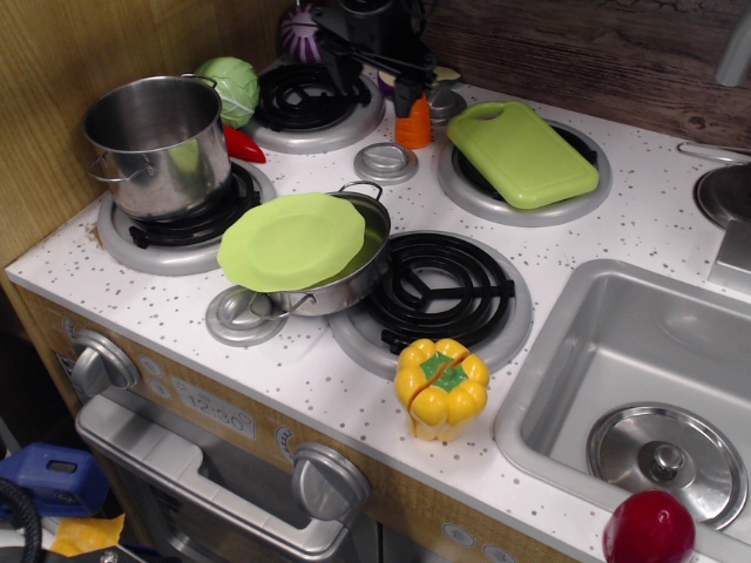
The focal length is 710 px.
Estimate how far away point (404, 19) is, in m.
0.50
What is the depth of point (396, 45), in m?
0.50
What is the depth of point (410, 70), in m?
0.51
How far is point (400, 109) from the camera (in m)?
0.54
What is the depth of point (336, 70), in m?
0.54
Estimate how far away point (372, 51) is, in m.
0.50
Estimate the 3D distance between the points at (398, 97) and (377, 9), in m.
0.08
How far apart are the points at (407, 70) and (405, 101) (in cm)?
2.5
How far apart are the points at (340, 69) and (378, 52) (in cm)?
5.9
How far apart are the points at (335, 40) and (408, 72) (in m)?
0.06
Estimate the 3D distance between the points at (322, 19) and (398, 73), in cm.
6.7
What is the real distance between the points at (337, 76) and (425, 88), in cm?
7.7
